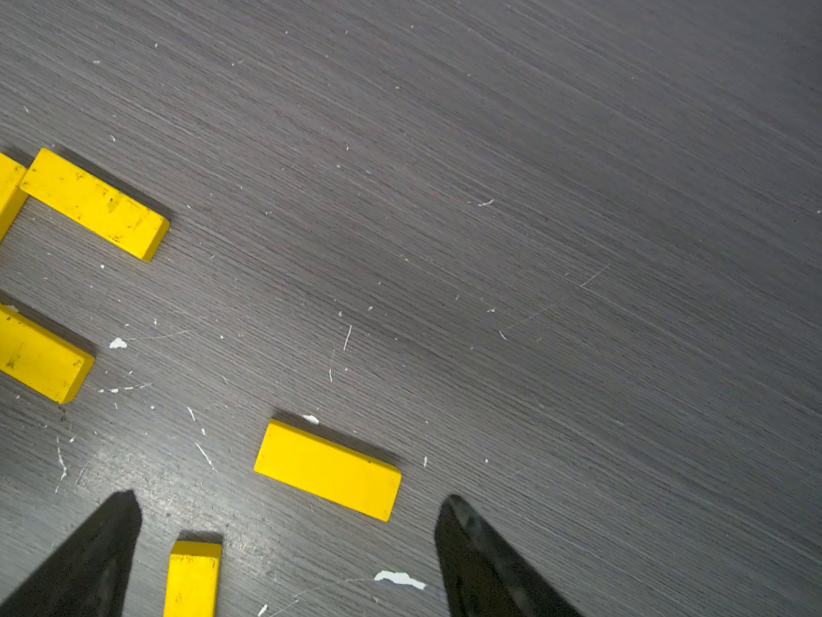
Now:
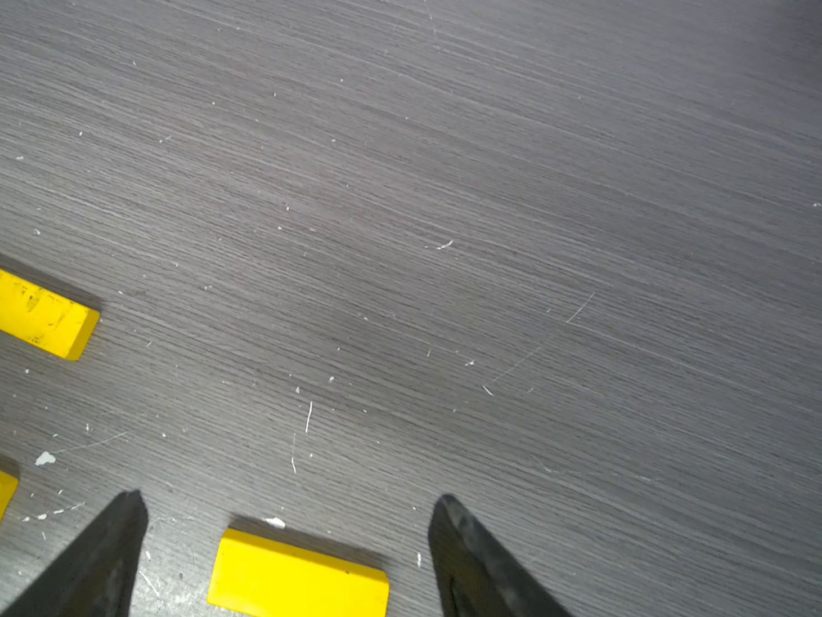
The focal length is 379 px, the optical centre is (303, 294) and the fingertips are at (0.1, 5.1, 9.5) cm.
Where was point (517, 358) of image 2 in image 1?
[532, 311]
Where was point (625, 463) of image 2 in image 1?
[605, 408]
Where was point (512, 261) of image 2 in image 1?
[543, 226]
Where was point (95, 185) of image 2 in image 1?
[169, 100]
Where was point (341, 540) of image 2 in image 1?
[364, 439]
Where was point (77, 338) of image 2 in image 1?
[152, 242]
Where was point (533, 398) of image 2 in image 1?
[539, 346]
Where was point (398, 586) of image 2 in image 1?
[406, 479]
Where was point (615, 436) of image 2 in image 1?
[601, 386]
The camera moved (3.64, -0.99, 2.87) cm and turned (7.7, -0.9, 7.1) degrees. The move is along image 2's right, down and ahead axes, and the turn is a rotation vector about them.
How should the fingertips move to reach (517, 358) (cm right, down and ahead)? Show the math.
Same point in image 1: (532, 311)
Lens distortion: small
Without the rotation = (532, 311) rotated by (-7.7, 0.9, -7.1) degrees = (546, 333)
Parallax in x = 546 - 517 = 29 px
Pixels from centre = 546 - 303 = 243 px
Depth = (focal length * move right - pixels from centre * move ahead) / parallax = (379 * 3.64 - 243 * 2.87) / 29 = (1379.56 - 697.41) / 29 = 682.15 / 29 = 23.5 cm
Right of the camera ≈ 13.3 cm
Down from the camera ≈ 3.7 cm
Offset = (right, down, depth) - fingertips = (13.3, 3.7, 23.5) - (0.1, 5.1, 9.5) = (13.2, -1.4, 14.0) cm
Would the fingertips close on that exact spot? no
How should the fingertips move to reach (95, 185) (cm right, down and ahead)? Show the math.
Same point in image 1: (169, 100)
Lens distortion: small
Without the rotation = (169, 100) rotated by (-7.7, 0.9, -7.1) degrees = (164, 177)
Parallax in x = 164 - 95 = 69 px
Pixels from centre = 164 - 303 = -139 px
Depth = (focal length * move right - pixels from centre * move ahead) / parallax = (379 * 3.64 - (-139) * 2.87) / 69 = (1379.56 - (-398.93)) / 69 = 1778.49 / 69 = 25.8 cm
Right of the camera ≈ -14.1 cm
Down from the camera ≈ -6.9 cm
Offset = (right, down, depth) - fingertips = (-14.1, -6.9, 25.8) - (0.1, 5.1, 9.5) = (-14.2, -12.0, 16.3) cm
Would the fingertips close on that exact spot? no
